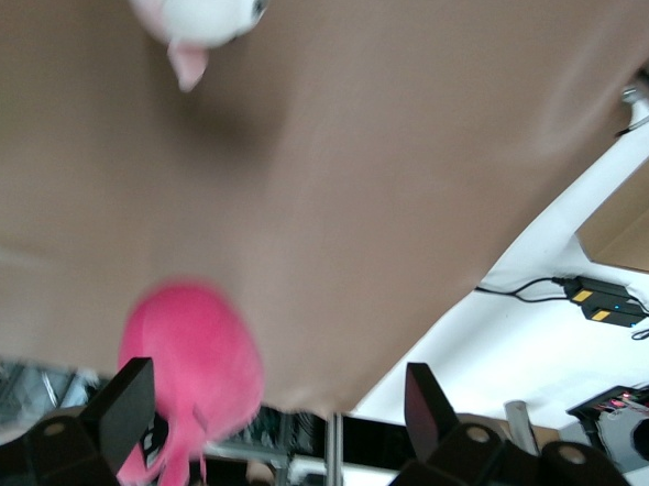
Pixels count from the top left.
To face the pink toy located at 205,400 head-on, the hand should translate 2.7 inches to the left and 3.4 inches down.
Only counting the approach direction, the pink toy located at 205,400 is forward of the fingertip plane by 6.2 inches.
